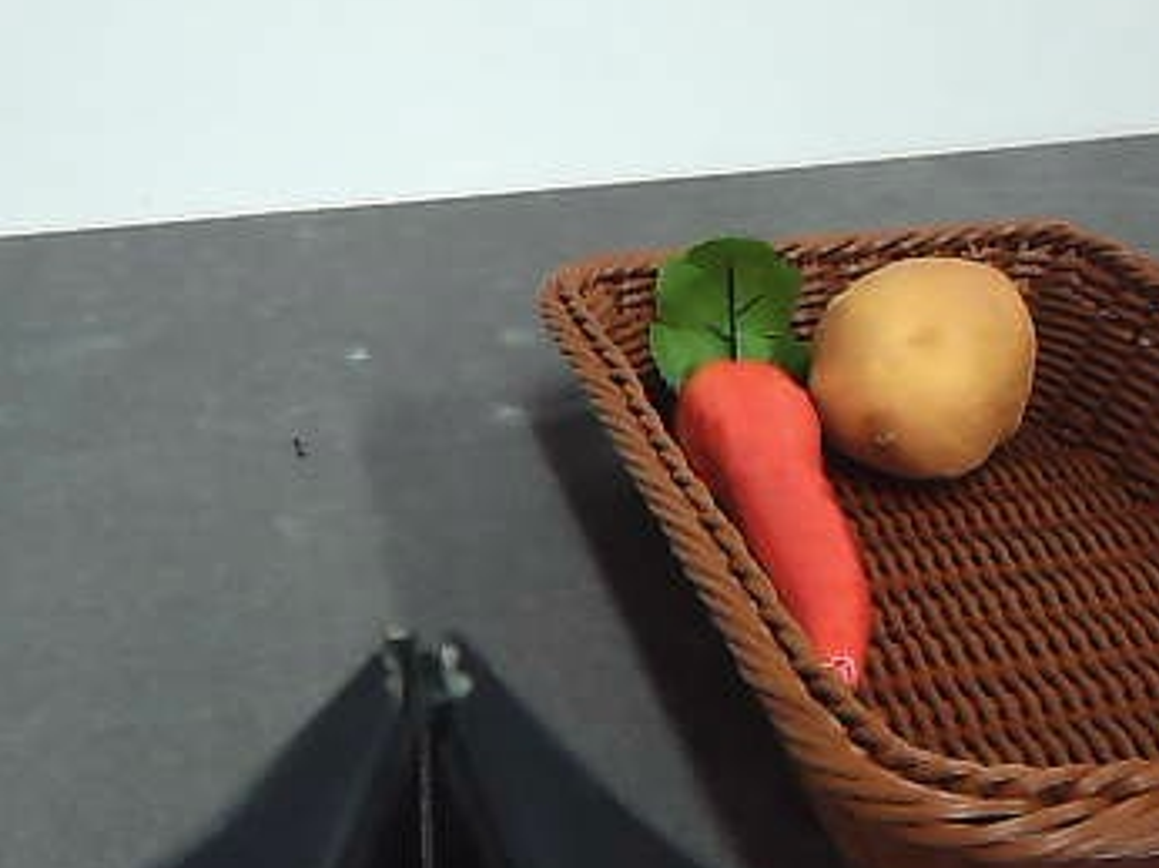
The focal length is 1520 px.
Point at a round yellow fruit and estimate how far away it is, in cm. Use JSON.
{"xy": [922, 343], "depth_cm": 44.0}
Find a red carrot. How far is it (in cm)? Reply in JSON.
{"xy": [745, 423], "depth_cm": 43.2}
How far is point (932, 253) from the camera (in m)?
0.517
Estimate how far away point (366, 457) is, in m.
0.526
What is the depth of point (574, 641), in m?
0.417
